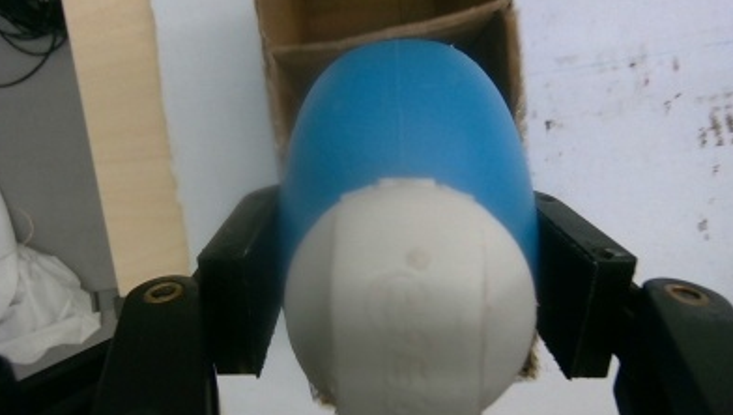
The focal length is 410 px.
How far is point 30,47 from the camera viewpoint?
3.346 ft

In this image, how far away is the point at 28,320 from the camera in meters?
1.062

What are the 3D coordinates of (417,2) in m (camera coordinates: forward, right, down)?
(0.309, 0.039, -0.157)

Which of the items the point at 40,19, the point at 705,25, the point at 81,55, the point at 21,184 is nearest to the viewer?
the point at 705,25

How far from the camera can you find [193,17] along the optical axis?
1.071 ft

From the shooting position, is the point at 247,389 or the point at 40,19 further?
the point at 40,19

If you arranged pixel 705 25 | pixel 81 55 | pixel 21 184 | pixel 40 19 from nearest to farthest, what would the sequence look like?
1. pixel 705 25
2. pixel 81 55
3. pixel 40 19
4. pixel 21 184

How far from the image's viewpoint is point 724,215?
1.046 ft

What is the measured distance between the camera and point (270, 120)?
0.330 metres

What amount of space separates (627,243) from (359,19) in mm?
274

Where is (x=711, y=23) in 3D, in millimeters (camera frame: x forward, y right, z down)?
(304, 257, -137)

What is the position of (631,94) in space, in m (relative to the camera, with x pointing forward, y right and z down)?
(0.312, 0.202, -0.087)

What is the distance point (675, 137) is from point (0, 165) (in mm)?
1446

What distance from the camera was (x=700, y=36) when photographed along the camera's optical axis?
0.306 meters

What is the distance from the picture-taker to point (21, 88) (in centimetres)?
104.1

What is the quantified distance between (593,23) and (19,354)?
1451 mm

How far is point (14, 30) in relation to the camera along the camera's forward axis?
3.288ft

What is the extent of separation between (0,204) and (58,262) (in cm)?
21.8

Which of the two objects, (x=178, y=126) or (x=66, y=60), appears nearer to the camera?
(x=178, y=126)

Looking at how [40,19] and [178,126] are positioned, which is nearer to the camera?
[178,126]

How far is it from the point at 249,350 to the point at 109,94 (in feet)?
1.202

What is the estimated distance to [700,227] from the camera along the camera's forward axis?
1.051 ft

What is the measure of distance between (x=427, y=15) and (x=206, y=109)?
193 millimetres
